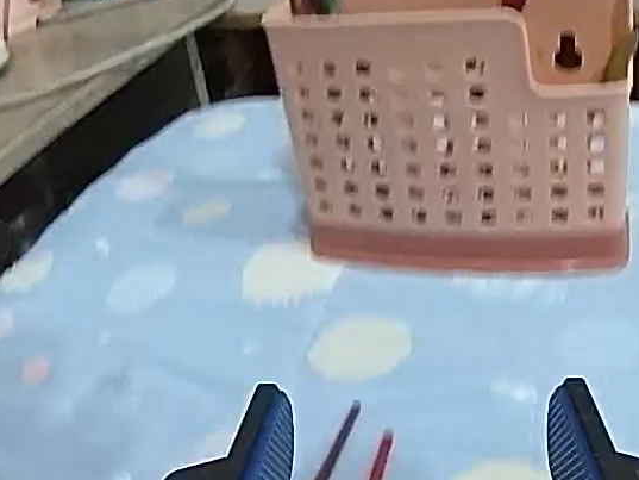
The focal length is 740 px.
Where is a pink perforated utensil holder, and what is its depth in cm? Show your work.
Pixel: (452, 150)
Endpoints: (287, 123), (630, 123)
Apparent size = 630 - 287 = 343 px
Actual size ≈ 18.1 cm
Distance from the camera = focal length * actual size / apparent size = 740 * 18.1 / 343 = 39.0 cm
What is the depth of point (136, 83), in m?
0.744
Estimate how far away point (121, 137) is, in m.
0.756
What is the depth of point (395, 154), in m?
0.385
